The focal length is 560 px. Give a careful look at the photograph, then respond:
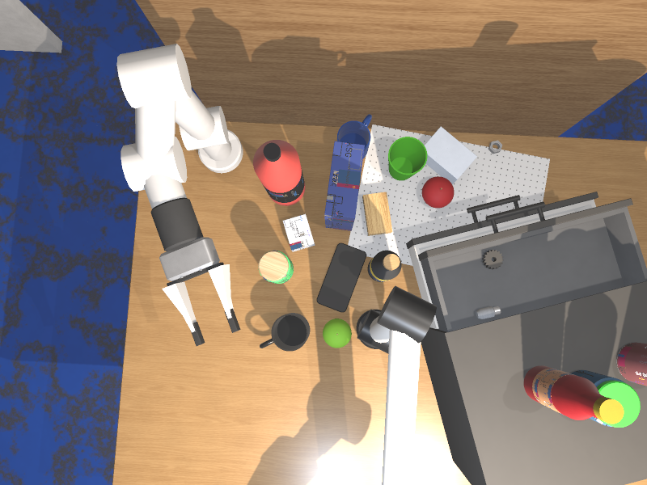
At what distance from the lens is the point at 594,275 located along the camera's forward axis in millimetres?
1038

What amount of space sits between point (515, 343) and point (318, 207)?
543 mm

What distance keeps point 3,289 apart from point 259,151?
1.546 m

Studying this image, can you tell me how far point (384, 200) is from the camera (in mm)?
1248

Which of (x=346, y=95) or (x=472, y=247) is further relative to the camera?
(x=346, y=95)

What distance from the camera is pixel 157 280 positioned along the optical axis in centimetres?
126.6

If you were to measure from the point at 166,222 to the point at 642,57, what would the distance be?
4.062ft

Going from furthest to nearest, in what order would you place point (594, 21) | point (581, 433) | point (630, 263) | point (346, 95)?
point (346, 95) > point (594, 21) > point (630, 263) > point (581, 433)

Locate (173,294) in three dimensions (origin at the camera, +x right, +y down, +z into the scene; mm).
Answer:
(-235, 82, 872)

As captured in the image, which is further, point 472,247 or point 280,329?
point 280,329

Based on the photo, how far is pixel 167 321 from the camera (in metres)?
1.256

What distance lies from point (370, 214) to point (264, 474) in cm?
61.9

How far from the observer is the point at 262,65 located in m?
1.553

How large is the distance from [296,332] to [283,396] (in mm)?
143

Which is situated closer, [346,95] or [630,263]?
[630,263]

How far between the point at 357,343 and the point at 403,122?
0.998 meters

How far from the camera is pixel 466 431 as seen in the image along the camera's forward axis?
96.4 cm

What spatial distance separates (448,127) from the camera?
6.553 feet

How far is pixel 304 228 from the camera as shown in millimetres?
1225

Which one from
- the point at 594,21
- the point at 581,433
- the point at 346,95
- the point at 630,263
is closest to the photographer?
the point at 581,433

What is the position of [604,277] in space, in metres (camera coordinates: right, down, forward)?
(0.524, 0.066, 1.038)

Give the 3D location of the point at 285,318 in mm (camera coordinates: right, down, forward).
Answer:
(-86, 170, 1249)

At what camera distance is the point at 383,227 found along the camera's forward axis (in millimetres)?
1242
